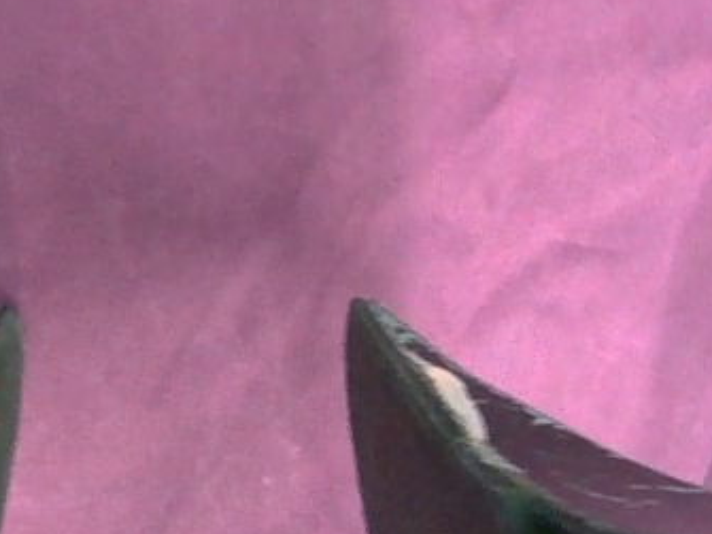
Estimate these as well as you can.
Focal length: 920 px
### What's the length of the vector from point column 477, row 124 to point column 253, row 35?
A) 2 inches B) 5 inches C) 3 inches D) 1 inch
A

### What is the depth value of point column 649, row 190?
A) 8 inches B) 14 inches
A

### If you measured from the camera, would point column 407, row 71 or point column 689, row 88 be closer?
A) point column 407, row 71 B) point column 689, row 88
A

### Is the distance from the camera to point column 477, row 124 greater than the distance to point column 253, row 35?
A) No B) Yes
B

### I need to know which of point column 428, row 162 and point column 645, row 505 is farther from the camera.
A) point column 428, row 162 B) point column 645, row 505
A

